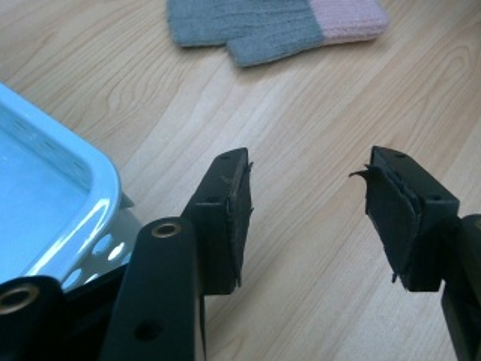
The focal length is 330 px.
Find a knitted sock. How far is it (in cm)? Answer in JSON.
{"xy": [268, 29], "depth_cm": 23.3}
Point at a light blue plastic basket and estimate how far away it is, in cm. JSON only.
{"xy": [45, 196], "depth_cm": 17.5}
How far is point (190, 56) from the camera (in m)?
0.228
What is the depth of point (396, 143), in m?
0.213
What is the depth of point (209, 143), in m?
0.200
